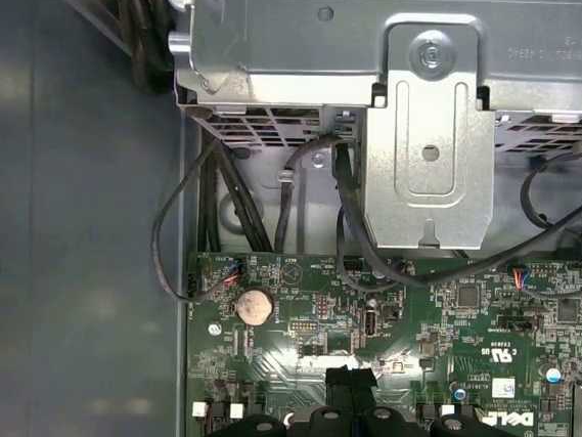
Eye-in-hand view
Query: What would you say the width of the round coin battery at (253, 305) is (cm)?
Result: 2.1 cm
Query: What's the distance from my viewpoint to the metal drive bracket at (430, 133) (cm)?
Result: 15.2 cm
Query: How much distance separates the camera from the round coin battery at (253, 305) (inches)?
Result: 9.1 in
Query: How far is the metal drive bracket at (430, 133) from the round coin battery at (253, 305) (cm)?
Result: 13.7 cm
